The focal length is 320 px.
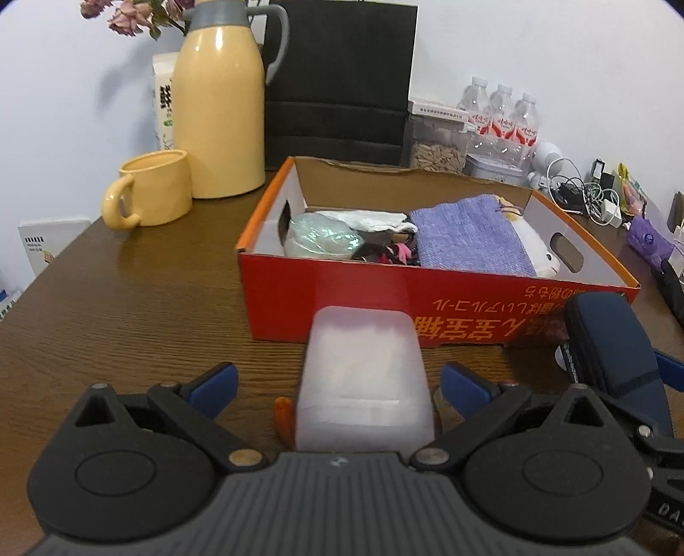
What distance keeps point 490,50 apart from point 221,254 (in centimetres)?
65.6

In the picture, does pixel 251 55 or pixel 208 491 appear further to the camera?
pixel 251 55

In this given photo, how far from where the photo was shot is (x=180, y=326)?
0.724 feet

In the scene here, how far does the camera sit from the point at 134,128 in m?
0.567

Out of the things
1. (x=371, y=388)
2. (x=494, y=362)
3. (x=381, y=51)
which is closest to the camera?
(x=371, y=388)

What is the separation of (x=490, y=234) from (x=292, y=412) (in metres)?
0.218

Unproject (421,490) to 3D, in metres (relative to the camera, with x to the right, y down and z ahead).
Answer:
(0.015, 0.037, 0.049)

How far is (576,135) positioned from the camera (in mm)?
564

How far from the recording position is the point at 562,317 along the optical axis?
202 millimetres

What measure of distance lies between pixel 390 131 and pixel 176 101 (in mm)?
345

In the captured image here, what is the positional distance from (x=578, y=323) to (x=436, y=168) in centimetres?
44.2

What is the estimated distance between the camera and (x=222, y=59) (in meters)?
0.312

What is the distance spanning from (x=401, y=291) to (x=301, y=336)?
0.074 metres

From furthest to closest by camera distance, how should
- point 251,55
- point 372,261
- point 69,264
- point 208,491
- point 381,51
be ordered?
1. point 381,51
2. point 251,55
3. point 69,264
4. point 372,261
5. point 208,491

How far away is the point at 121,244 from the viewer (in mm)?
312

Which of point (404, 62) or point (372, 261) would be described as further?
point (404, 62)

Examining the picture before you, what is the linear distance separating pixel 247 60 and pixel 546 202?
43.4 cm

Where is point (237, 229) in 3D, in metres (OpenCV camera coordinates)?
(-0.117, -0.065, 0.348)

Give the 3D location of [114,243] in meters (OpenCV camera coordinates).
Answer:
(-0.271, -0.051, 0.312)

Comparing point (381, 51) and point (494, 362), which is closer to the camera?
point (494, 362)

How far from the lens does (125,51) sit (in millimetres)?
449

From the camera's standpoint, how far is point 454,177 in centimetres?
36.2

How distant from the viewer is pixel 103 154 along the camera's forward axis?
593mm
